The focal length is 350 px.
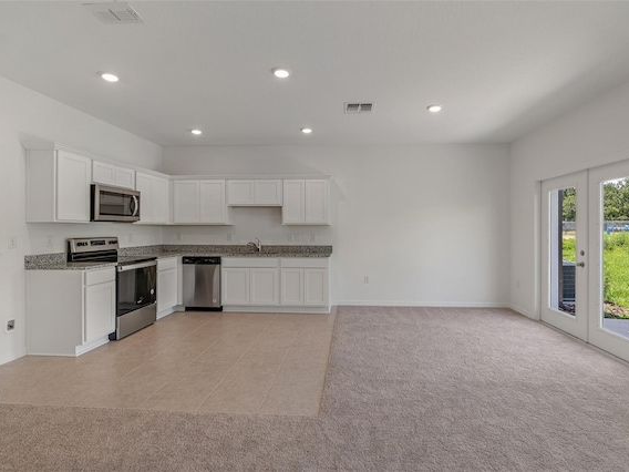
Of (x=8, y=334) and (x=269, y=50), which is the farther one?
(x=8, y=334)

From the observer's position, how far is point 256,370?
3.23 m

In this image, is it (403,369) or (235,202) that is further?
(235,202)

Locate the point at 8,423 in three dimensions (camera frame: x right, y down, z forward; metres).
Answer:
(-2.05, 1.26, 2.33)

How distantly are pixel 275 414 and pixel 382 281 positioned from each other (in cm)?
382

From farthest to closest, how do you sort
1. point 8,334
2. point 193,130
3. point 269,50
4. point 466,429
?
1. point 193,130
2. point 8,334
3. point 269,50
4. point 466,429

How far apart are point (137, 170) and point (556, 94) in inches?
206

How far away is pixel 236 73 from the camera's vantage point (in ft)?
10.6

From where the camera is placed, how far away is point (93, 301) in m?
3.75

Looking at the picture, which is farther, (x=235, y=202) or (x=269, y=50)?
(x=235, y=202)

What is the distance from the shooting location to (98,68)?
3.15 m

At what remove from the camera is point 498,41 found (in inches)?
104

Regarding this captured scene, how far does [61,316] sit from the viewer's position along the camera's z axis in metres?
3.61

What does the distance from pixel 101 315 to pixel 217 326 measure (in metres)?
1.41

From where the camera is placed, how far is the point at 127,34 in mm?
2598

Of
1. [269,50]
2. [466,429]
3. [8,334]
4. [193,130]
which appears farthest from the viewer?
[193,130]

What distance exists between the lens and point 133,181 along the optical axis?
4.84 meters

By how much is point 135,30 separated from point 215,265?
3.60m

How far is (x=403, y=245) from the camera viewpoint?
5.91 m

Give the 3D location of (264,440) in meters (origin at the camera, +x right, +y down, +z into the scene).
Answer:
(-0.31, 1.26, 2.14)

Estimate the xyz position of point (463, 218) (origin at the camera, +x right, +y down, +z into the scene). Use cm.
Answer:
(251, -29, 584)

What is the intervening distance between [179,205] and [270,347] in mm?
3133

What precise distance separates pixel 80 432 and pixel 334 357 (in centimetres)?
216
